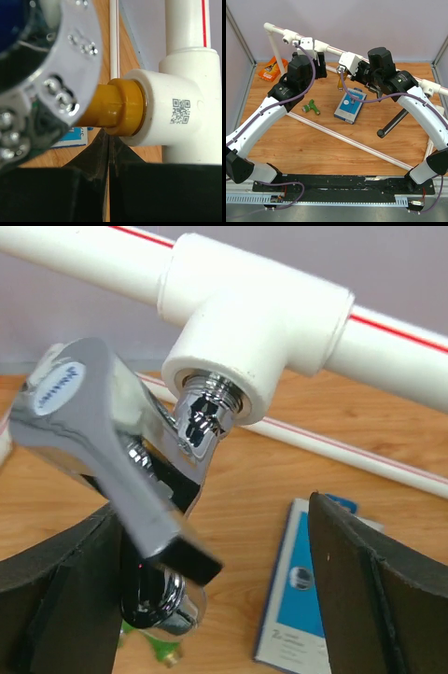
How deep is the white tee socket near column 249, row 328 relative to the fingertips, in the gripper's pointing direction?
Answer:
Roughly 1.3 in.
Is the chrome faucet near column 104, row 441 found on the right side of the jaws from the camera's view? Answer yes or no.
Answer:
No.
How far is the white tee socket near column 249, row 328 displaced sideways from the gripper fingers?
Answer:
Right by 0.3 in.
